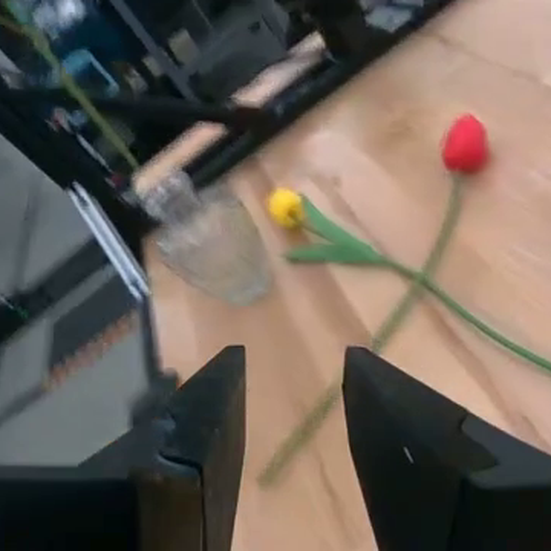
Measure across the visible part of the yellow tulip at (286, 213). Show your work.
True span: about 3.7 cm
Edges: (286, 189), (286, 227)
Span in the image = 227 - 189 = 38 px
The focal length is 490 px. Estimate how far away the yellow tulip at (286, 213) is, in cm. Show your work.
Distance from the camera = focal length * true span / span in the image = 490 * 3.7 / 38 = 47.7 cm
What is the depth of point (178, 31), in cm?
256.1
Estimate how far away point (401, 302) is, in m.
0.36
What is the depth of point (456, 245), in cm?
36.2
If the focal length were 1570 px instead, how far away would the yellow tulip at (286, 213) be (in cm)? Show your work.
Distance from the camera = focal length * true span / span in the image = 1570 * 3.7 / 38 = 152.9 cm
